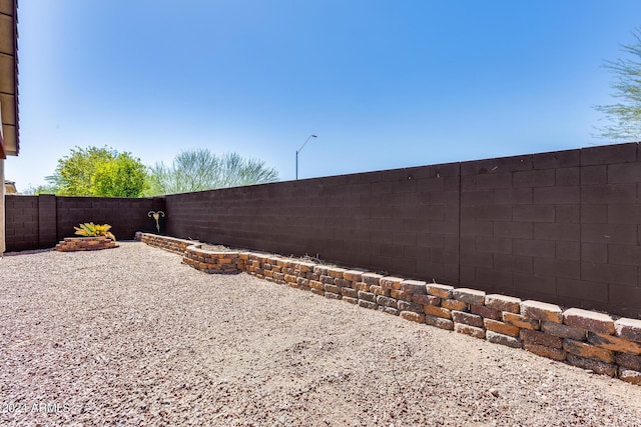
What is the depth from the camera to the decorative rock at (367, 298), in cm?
385.4
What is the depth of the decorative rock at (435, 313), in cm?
322.0
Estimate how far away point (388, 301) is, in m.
3.648
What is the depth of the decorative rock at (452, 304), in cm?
310.9
